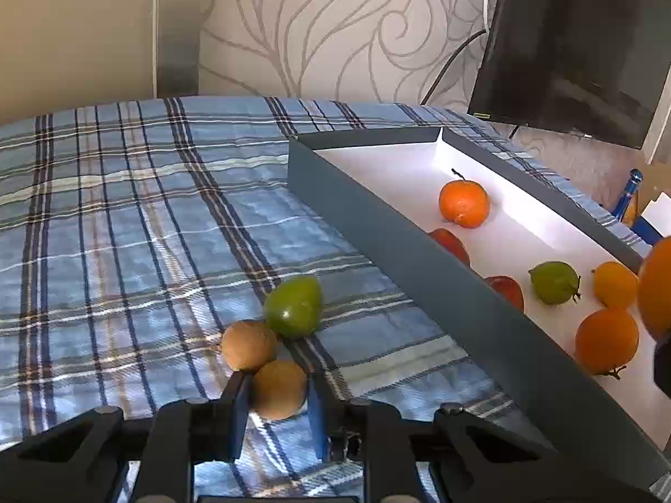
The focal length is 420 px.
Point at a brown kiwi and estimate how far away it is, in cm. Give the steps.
Pixel: (249, 345)
Edge pixels: (219, 344), (277, 347)
Size in pixels = √((277 − 219)² + (347 − 344)²) = 58 px
Physical size ≈ 2.4 cm
Distance = focal length × physical size ÷ size in pixels = 420 × 2.4 ÷ 58 = 17.4 cm
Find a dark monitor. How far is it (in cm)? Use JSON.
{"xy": [574, 43], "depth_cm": 55.2}
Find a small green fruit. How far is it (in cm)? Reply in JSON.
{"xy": [554, 282], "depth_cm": 21.2}
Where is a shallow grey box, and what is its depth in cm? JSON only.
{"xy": [391, 248], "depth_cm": 22.1}
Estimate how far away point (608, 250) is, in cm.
23.8
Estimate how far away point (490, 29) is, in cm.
50.1
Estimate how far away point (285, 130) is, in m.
0.39
